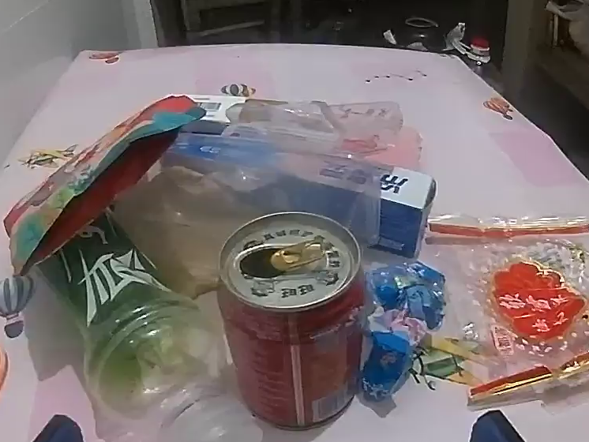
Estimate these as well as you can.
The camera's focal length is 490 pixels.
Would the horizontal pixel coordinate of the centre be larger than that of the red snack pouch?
Yes
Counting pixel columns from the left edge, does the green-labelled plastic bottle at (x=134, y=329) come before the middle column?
Yes
